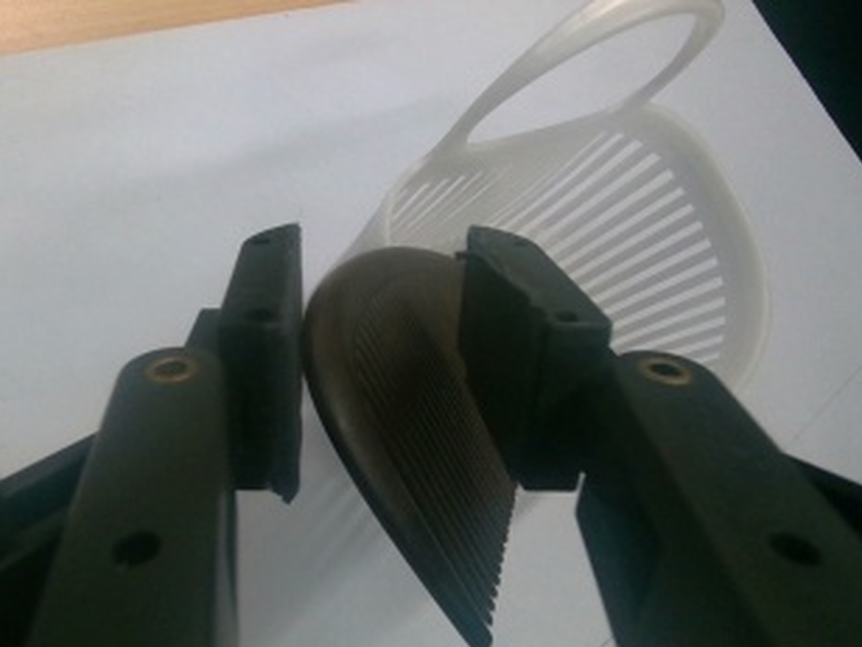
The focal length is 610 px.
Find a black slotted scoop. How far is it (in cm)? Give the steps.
Position in the image: (396, 404)
Endpoints: (368, 256), (460, 631)
Size in pixels = √((460 − 368)² + (631 − 256)²) = 386 px
Physical size ≈ 5.6 cm
Depth = focal length × physical size / size in pixels = 610 × 5.6 / 386 = 8.8 cm
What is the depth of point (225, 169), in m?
0.239
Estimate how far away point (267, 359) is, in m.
0.083
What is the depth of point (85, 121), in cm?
22.4
